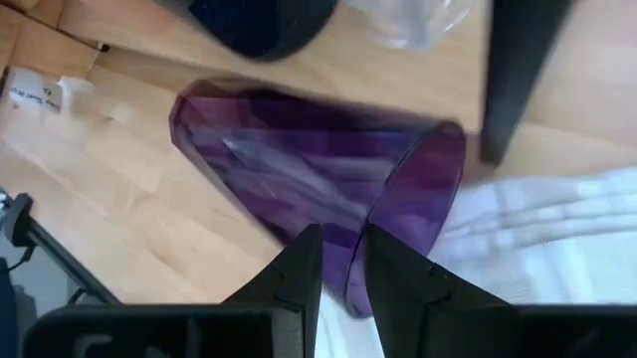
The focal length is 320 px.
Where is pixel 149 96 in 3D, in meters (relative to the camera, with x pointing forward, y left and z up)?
(0.316, 0.163, 0.082)

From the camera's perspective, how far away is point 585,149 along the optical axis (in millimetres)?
157

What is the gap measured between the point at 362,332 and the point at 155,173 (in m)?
0.231

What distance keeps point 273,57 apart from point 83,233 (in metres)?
0.290

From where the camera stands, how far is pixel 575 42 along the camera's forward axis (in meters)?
0.164

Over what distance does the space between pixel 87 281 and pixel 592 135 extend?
0.420 metres

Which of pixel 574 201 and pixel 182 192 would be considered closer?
pixel 574 201

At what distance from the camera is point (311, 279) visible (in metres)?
0.072

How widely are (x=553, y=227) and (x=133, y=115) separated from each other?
0.352 metres

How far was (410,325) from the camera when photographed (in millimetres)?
72

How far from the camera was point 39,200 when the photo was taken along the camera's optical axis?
0.388 m

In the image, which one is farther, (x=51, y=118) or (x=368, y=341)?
(x=51, y=118)

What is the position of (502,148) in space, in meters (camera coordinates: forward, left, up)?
(0.173, -0.100, 0.017)

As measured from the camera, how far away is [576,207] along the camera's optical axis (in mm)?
142

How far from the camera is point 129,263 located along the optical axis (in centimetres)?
29.7

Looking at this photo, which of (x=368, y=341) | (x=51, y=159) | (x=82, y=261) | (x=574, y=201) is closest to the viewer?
(x=574, y=201)

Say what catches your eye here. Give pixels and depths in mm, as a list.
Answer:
- white cloth [557, 229]: 143 mm
- purple tumbler [300, 160]: 137 mm

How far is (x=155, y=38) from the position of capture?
253 mm
